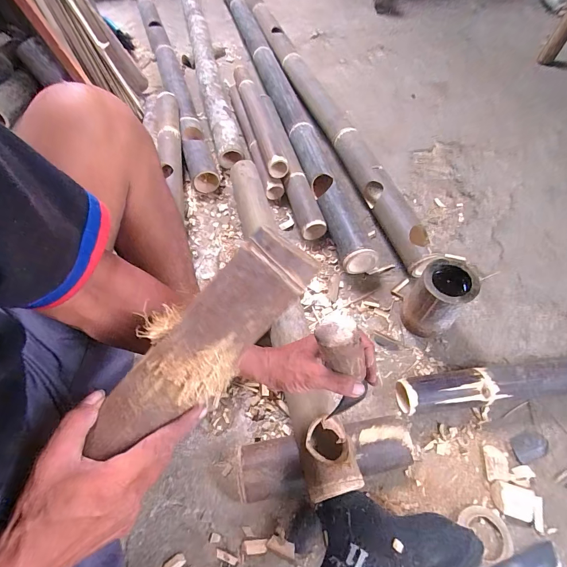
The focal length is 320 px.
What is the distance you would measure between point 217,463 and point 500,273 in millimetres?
727

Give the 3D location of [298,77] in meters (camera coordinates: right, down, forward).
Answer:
(0.049, -0.711, 1.111)

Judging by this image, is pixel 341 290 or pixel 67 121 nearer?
pixel 67 121

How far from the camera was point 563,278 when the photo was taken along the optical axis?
29.82 inches

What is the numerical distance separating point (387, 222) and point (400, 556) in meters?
0.617

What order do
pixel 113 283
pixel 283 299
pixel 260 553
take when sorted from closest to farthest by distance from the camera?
pixel 283 299
pixel 113 283
pixel 260 553

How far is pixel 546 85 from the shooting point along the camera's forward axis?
48.74 inches

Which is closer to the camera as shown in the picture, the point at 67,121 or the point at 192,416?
the point at 192,416

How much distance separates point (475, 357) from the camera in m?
0.659

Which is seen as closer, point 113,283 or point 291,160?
point 113,283

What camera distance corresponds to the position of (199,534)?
50.5 centimetres

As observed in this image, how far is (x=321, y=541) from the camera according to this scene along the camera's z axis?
1.643 ft

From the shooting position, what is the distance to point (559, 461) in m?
0.560

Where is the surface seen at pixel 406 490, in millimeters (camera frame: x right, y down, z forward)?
(200, 338, 540)

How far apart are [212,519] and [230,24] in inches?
70.17

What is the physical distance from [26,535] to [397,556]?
15.91 inches

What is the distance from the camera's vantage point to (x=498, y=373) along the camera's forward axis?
0.577 meters

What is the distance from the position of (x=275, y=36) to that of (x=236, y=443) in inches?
54.59

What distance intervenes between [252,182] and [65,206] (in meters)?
0.589

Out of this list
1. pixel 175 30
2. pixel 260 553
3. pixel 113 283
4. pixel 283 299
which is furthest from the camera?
pixel 175 30

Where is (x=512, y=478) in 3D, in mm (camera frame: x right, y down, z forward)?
(375, 319, 546)

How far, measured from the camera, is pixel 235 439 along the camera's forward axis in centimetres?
58.1

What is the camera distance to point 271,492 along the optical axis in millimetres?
504
